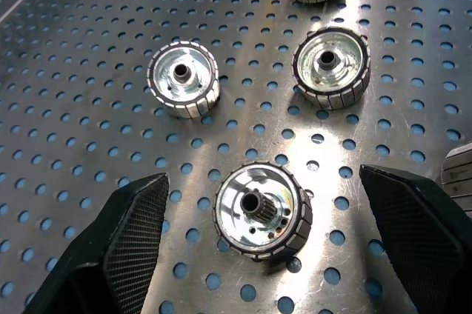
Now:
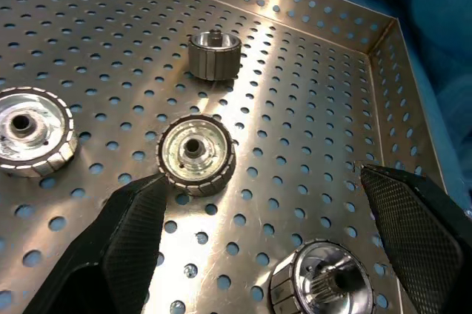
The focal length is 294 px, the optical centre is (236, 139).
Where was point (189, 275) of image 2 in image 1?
[345, 176]
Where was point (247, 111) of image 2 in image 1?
[367, 22]
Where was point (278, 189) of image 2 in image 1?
[421, 90]
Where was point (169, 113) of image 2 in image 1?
[288, 43]
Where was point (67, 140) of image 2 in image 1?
[216, 78]
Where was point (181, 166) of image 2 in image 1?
[317, 81]
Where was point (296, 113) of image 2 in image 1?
[424, 10]
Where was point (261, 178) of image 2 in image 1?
[399, 82]
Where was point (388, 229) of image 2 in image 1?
on the gripper
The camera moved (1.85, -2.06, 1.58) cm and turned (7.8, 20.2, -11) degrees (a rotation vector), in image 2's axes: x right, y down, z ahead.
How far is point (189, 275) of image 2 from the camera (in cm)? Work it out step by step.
In image 1: (345, 176)
Lens distortion: small
Without the rotation = (345, 176) rotated by (-7.8, -20.2, 11) degrees = (226, 224)
Disparity in y = 224 − 275 = -51 px
Pixels from centre = 224 − 139 = 85 px
Depth = (focal length × move down − pixels from centre × move ahead) ÷ disparity = (294 × (-2.06) − 85 × 1.58) ÷ (-51) = (-605.64 − 134.3) ÷ (-51) = -739.94 ÷ (-51) = 14.5 cm
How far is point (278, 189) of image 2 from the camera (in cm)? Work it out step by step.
In image 1: (421, 90)
Lens distortion: small
Without the rotation = (421, 90) rotated by (-7.8, -20.2, 11) degrees = (299, 156)
Disparity in y = 156 − 189 = -33 px
Pixels from centre = 156 − 139 = 17 px
Depth = (focal length × move down − pixels from centre × move ahead) ÷ disparity = (294 × (-2.06) − 17 × 1.58) ÷ (-33) = (-605.64 − 26.86) ÷ (-33) = -632.5 ÷ (-33) = 19.2 cm
